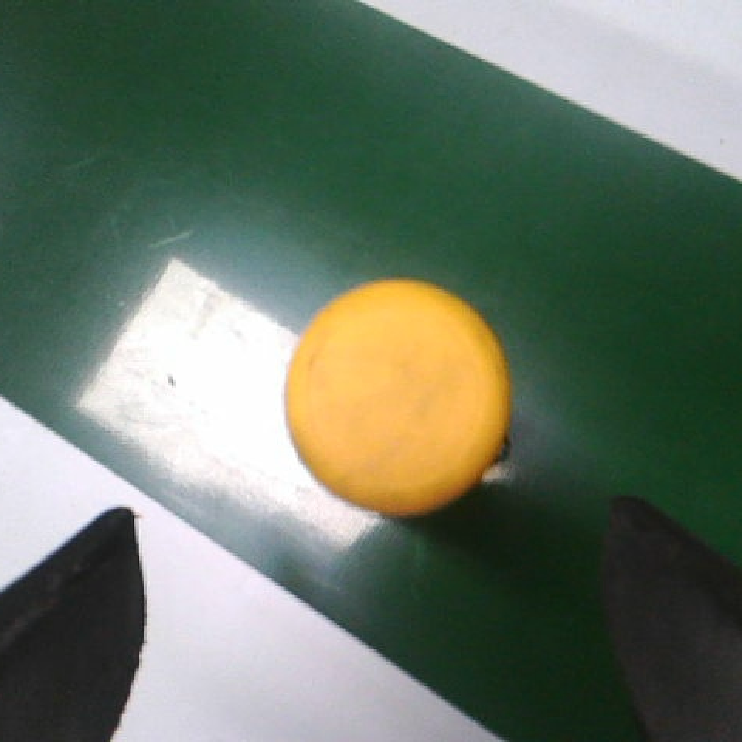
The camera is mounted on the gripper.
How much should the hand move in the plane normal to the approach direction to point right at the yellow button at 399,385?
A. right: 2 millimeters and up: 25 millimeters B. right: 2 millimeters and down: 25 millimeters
A
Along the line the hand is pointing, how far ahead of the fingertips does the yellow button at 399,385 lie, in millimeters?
9 millimeters
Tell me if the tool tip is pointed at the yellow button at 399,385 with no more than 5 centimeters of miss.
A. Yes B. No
A
